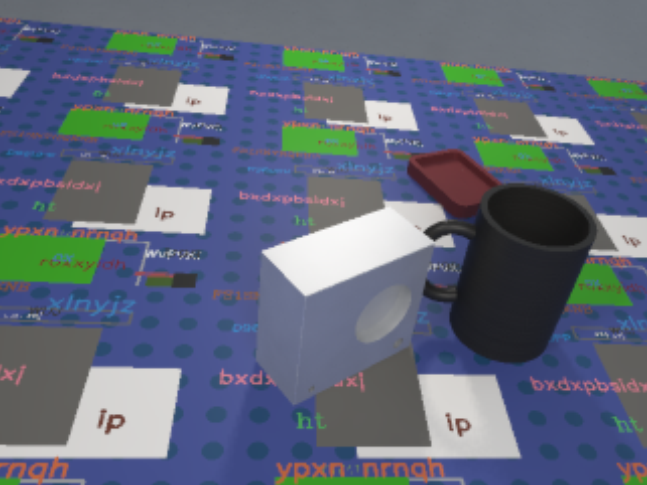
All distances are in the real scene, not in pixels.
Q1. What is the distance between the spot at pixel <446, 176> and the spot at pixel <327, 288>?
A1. 11.9 inches.

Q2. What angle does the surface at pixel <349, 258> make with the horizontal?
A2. 0 deg.

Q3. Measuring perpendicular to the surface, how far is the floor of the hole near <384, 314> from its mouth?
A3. 0.4 inches.

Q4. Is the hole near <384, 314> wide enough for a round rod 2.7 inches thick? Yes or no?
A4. No.

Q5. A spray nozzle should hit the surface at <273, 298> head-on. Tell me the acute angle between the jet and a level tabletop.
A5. 0 deg.

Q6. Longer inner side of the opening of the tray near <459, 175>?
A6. 3.0 inches.

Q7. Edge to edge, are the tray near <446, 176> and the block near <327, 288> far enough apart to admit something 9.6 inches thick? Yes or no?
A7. No.

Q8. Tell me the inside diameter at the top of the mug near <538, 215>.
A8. 2.6 inches.

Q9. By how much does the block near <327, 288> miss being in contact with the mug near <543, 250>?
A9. 0.5 inches.

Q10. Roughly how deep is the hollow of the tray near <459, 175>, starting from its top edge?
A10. 0.3 inches.

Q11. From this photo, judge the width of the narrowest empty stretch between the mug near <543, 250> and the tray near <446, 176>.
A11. 3.8 inches.

